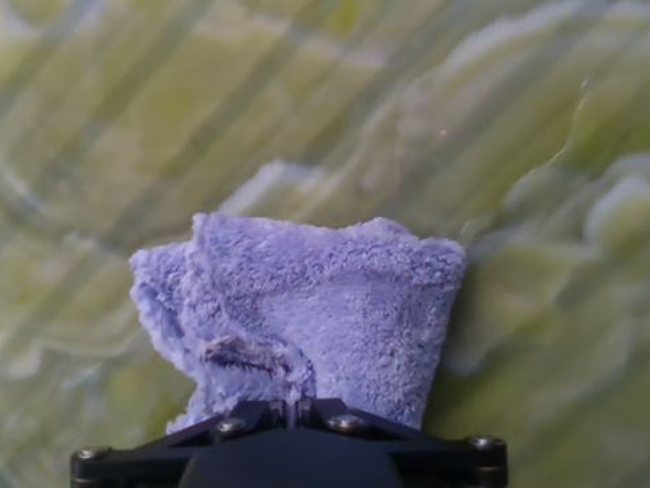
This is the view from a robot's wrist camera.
The scene depth at pixel [106, 437] is 30.2 centimeters.
In this photo, of pixel [270, 255] and pixel [539, 186], the one closer to the camera is pixel [270, 255].
As the crow flies, pixel [475, 259] to pixel [423, 228] is 2.6 centimeters.
From where the picture was taken, pixel [354, 368] is about 21.8 centimeters away.
